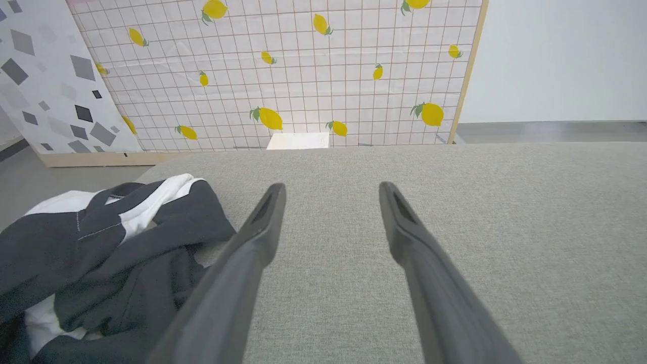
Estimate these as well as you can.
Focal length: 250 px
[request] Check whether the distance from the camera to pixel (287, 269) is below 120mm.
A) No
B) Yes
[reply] A
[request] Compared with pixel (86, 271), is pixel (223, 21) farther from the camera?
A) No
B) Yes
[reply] B
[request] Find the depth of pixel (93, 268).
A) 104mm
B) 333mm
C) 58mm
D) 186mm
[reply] D
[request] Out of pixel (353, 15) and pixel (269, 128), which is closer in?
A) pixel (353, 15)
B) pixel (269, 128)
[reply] A
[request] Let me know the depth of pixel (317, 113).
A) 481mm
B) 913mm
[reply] B
